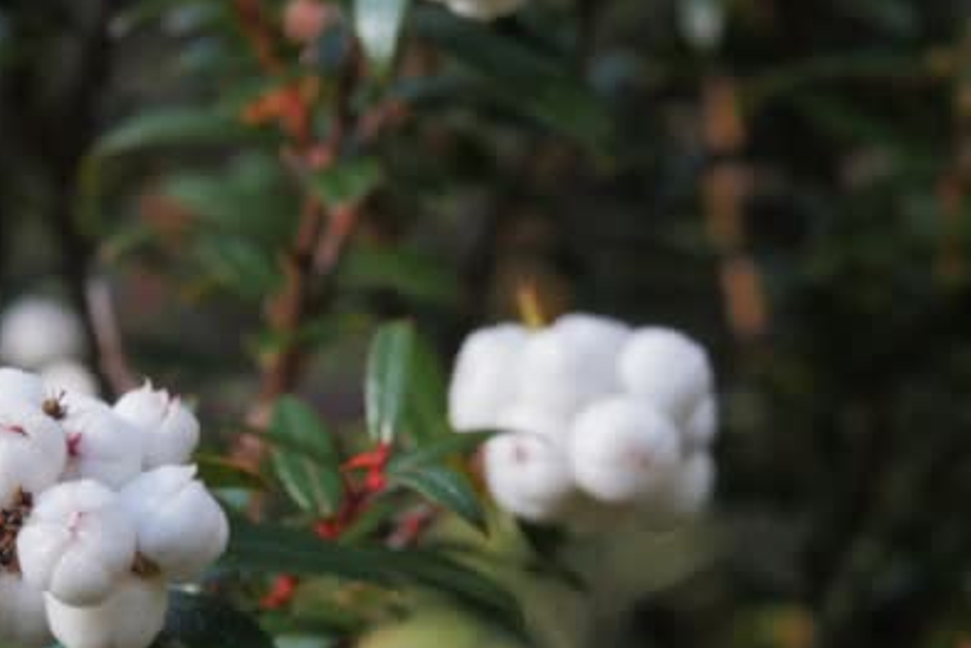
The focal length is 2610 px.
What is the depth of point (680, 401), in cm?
25.6
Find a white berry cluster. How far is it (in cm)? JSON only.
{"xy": [60, 518], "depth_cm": 20.3}
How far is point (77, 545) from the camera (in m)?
0.20
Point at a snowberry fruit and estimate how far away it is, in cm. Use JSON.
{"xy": [77, 542], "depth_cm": 20.1}
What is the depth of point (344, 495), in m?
0.25
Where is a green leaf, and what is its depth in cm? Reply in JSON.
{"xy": [371, 570], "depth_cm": 22.4}
